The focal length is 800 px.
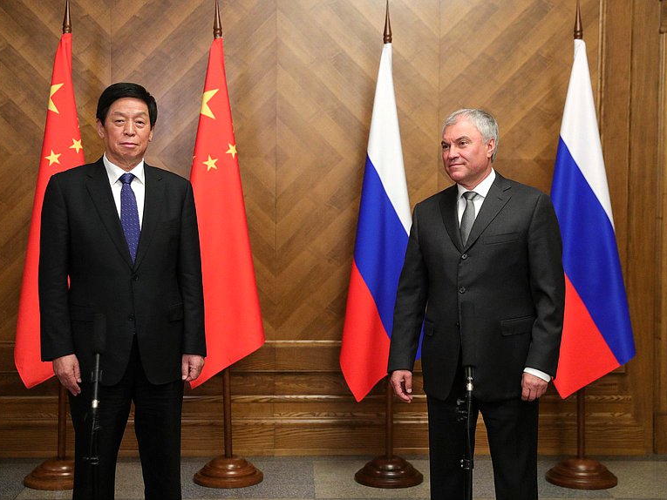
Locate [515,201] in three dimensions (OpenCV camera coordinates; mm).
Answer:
(612, -163, 2692)

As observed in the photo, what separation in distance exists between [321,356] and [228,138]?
1.33 metres

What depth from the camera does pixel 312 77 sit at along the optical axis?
14.4 ft

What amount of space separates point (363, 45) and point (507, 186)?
75.6 inches

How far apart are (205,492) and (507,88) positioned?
2.65m

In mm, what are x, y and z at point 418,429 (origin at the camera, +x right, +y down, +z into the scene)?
(471, 987, 4411)

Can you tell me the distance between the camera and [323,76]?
4.38 m

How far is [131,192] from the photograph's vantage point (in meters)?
2.71

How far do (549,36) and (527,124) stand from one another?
0.50 meters

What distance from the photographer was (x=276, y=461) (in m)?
4.34

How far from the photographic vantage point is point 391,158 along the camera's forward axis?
3.99 metres

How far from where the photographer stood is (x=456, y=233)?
2715 mm

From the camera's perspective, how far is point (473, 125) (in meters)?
2.69

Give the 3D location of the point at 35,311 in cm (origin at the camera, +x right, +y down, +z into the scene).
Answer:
(-141, 29, 376)

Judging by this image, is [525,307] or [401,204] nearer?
[525,307]

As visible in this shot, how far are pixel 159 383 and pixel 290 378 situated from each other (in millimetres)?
1834

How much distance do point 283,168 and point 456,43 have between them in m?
1.18

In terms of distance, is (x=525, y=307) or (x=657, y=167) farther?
(x=657, y=167)

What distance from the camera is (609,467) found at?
14.1ft

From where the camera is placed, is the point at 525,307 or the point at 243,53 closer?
the point at 525,307

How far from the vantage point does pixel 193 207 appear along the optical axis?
2835 millimetres
